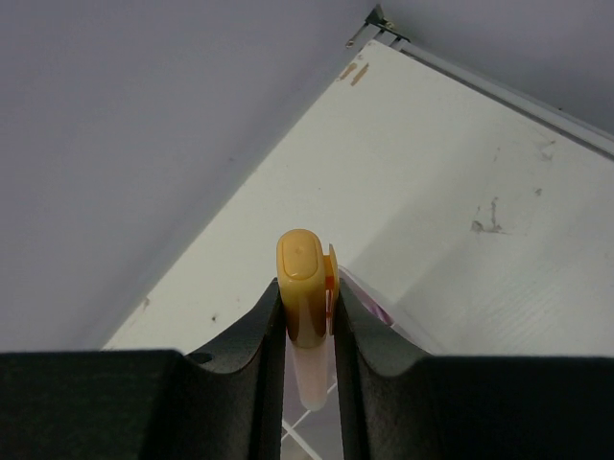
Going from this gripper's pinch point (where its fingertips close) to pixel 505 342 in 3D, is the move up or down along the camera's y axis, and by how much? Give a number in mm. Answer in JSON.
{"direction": "down", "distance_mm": 65}

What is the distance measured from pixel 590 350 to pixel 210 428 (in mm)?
304

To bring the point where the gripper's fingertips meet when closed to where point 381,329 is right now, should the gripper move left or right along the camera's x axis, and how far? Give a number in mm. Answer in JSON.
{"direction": "right", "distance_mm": 18}

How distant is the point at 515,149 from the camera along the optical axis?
0.33 meters

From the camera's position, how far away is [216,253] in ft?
1.54

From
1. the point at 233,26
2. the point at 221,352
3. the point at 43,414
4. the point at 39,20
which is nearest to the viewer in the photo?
the point at 43,414

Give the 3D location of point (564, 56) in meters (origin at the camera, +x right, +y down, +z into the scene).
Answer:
(0.201, -0.145, 0.300)

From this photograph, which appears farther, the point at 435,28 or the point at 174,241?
the point at 174,241

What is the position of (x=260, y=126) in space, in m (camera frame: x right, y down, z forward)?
(-0.070, -0.142, 0.487)

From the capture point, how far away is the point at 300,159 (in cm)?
44.9

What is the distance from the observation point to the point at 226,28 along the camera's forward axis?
0.39 metres

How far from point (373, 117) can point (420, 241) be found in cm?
15.5

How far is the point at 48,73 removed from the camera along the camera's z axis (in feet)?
1.05

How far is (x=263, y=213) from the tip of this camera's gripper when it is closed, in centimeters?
31.1

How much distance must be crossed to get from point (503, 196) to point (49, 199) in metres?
0.44

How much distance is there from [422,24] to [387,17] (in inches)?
2.53

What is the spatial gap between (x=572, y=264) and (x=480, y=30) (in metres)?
0.23

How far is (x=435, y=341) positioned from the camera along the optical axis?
12.45 inches

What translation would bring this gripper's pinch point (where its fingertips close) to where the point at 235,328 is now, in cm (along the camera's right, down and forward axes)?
(-1.9, 0.6, -5.3)

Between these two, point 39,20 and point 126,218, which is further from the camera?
point 126,218

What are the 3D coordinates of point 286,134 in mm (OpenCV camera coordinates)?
(-36, -129, 479)

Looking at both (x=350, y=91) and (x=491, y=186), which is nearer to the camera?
(x=491, y=186)

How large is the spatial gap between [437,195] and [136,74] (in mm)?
312

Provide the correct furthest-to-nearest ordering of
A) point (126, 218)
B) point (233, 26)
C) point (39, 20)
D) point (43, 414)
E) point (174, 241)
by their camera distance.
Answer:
point (174, 241), point (126, 218), point (233, 26), point (39, 20), point (43, 414)

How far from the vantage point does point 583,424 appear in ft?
0.10

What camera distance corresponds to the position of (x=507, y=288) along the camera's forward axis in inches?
11.88

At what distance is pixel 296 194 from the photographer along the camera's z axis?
1.430ft
